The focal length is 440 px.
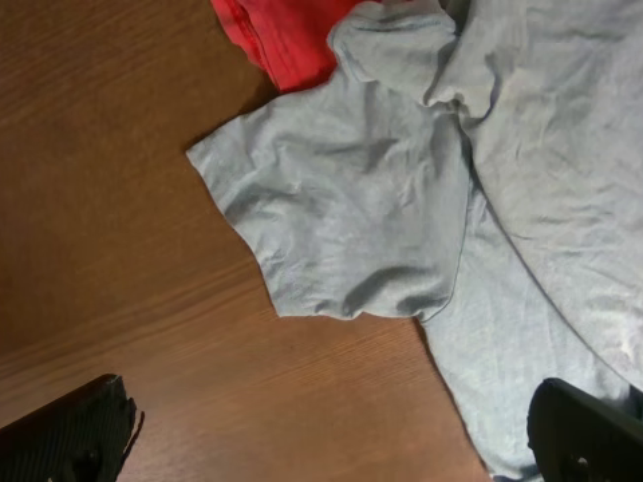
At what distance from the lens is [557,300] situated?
317 mm

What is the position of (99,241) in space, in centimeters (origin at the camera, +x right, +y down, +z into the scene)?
(-15.9, 0.0, 31.5)

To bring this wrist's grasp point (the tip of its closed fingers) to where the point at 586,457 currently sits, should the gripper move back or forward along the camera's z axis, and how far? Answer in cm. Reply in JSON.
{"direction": "back", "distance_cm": 1.9}

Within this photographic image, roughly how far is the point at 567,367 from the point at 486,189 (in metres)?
0.168

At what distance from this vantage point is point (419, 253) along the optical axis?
1.008ft

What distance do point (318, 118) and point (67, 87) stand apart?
0.545ft

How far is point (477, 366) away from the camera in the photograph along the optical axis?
33.7 centimetres

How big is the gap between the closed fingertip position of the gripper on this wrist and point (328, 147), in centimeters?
21.6

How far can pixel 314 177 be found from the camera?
295 millimetres

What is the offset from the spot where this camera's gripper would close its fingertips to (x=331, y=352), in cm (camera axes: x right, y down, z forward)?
(0.7, 5.3, 24.7)

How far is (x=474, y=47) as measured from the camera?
0.760 ft

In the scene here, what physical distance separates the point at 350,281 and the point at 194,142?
146 millimetres

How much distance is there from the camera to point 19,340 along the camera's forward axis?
33.7 centimetres

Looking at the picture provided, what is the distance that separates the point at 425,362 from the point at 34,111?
1.098ft

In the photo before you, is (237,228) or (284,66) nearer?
(284,66)

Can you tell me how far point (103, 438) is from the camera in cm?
8.6

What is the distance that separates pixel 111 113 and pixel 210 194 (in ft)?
0.273

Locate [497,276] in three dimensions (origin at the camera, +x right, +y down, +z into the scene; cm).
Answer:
(12.9, 2.6, 31.5)

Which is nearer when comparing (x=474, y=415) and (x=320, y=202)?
(x=320, y=202)

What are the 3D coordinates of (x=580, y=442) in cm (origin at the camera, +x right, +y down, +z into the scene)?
(4.7, 3.6, 7.7)

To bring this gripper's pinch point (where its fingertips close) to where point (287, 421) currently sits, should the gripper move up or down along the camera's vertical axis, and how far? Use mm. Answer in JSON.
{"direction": "down", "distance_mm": 114}

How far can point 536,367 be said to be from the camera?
0.337 meters

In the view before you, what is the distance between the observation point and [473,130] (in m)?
0.259

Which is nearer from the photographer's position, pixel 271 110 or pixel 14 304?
pixel 271 110

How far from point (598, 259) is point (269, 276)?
0.238 m
